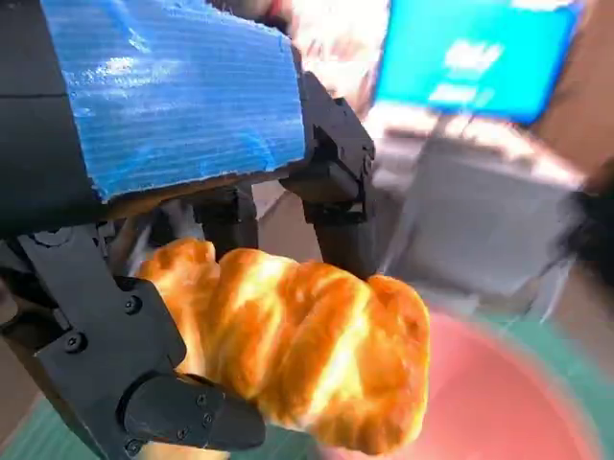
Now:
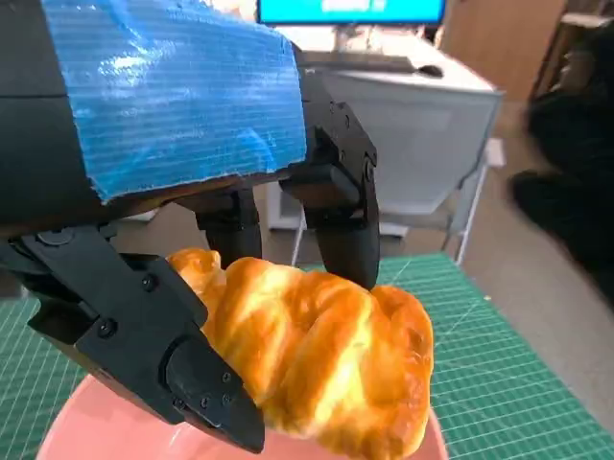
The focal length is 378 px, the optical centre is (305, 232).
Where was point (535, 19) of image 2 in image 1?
out of view
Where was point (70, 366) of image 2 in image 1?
hidden
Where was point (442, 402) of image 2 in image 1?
hidden
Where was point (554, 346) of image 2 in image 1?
out of view
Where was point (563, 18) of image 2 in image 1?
out of view
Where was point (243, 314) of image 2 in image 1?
moved
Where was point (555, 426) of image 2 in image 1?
out of view
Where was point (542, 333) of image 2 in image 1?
out of view
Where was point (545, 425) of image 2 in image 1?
out of view
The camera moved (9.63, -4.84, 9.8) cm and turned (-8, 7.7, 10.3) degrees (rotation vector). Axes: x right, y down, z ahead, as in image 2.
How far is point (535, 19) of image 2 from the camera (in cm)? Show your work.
Same point in image 1: out of view, so can't triangulate
Depth by eye ≈ 268.6 cm
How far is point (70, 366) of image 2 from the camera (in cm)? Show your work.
Same point in image 1: hidden, so can't triangulate
Depth by eye ≈ 32.4 cm
